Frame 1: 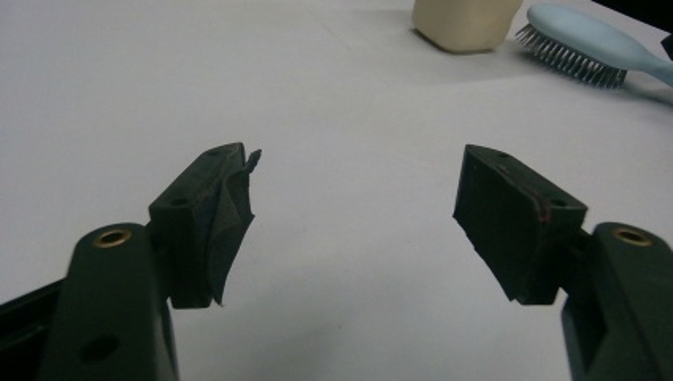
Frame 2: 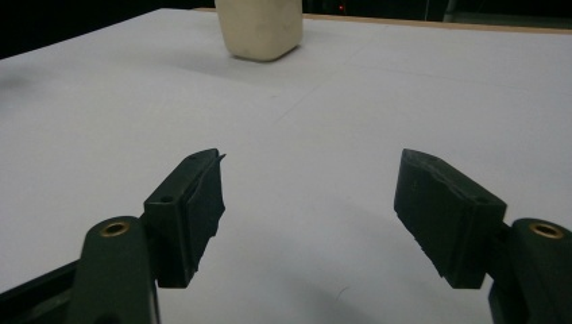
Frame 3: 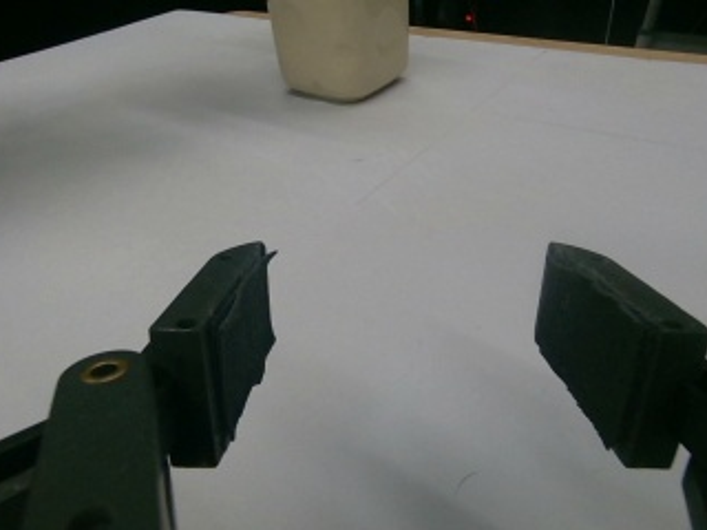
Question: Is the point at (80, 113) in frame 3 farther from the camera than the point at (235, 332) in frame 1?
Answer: Yes.

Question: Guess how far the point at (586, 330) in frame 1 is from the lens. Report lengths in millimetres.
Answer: 67 mm.

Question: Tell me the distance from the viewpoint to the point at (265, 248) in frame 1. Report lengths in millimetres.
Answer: 152 mm.

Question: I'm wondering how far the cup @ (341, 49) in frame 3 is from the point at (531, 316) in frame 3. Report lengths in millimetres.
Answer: 226 mm.

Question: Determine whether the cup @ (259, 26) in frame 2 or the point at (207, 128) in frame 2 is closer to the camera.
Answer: The point at (207, 128) in frame 2.

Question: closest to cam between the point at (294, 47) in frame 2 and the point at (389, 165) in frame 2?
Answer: The point at (389, 165) in frame 2.

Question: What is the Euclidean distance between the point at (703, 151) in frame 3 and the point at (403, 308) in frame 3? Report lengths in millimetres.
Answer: 200 mm.

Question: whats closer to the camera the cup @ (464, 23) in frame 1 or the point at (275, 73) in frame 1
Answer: The point at (275, 73) in frame 1.

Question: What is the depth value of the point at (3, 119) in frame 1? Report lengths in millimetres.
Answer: 189 mm.

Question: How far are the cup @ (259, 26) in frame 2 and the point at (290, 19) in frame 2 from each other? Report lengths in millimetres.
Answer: 44 mm.

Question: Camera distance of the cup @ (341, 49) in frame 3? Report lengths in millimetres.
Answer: 315 mm.

